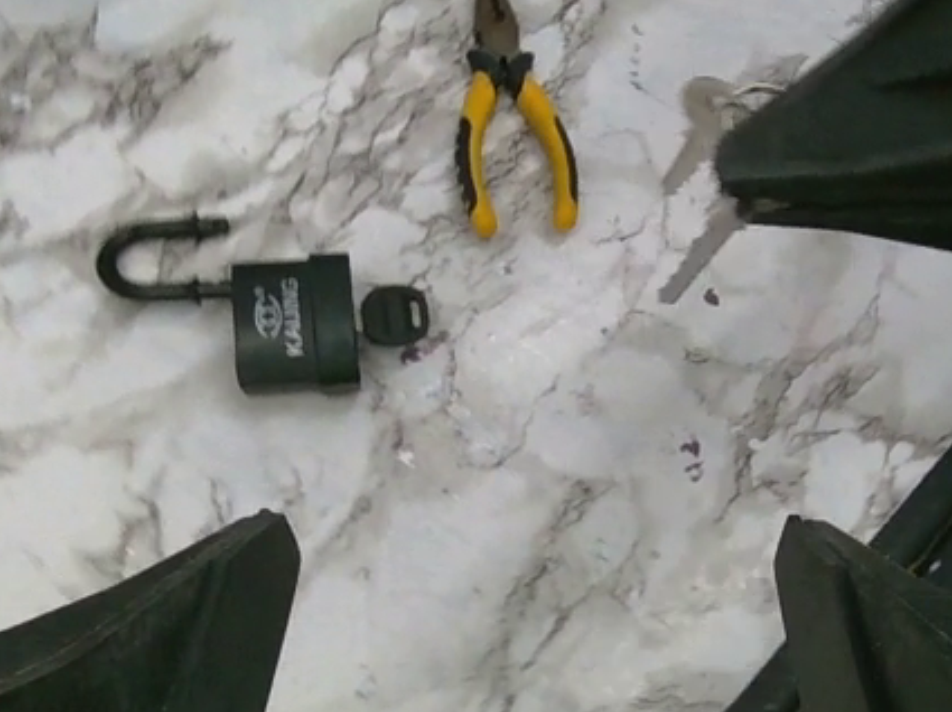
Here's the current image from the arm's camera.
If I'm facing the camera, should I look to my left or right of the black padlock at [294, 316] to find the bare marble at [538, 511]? left
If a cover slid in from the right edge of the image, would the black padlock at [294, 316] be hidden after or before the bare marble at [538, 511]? after
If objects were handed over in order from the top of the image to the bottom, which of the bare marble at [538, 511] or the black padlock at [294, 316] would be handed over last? the bare marble
